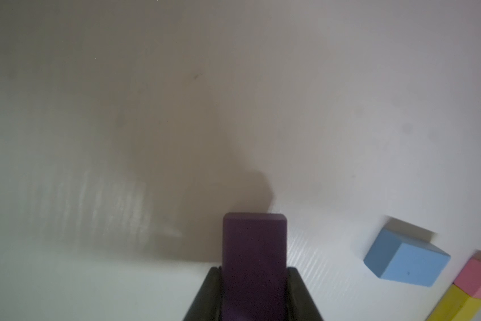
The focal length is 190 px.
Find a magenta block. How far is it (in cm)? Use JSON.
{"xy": [255, 232], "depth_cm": 8.3}
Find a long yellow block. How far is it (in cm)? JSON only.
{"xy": [457, 307], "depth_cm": 17.5}
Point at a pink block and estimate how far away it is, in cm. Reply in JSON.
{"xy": [472, 282], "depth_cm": 17.1}
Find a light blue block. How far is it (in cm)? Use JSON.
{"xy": [402, 258], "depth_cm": 12.4}
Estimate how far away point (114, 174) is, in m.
0.08
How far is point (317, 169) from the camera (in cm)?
10.0
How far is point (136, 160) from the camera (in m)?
0.08
